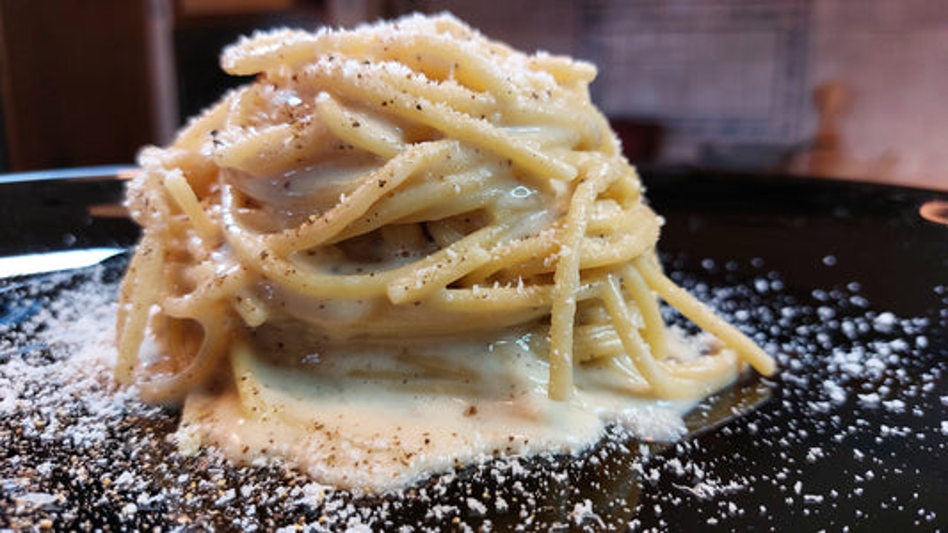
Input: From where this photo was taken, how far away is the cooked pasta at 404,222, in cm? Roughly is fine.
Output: It's about 21 cm away.
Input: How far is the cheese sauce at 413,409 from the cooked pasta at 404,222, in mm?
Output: ~32 mm
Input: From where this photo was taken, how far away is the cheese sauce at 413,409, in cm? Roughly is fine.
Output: That's 20 cm.
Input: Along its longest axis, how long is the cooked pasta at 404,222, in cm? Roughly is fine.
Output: That's around 11 cm.
